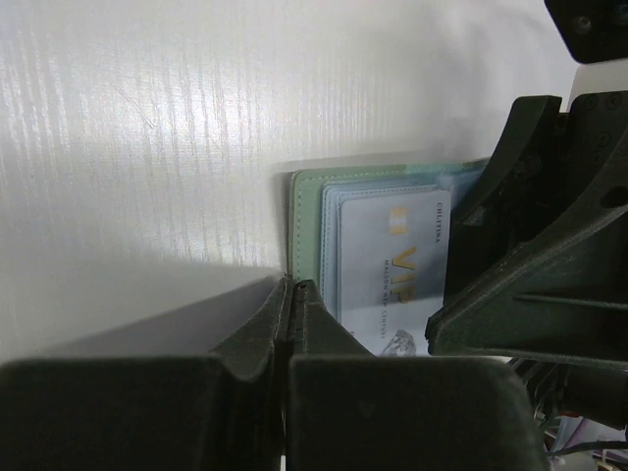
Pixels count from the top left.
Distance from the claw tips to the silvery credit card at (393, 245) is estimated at 43 millimetres.
